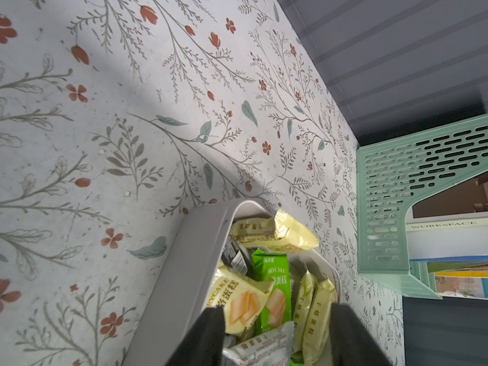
The pale yellow packet at (x=237, y=293), the white packet at (x=260, y=356): which is nearer to the fingertips?
=> the pale yellow packet
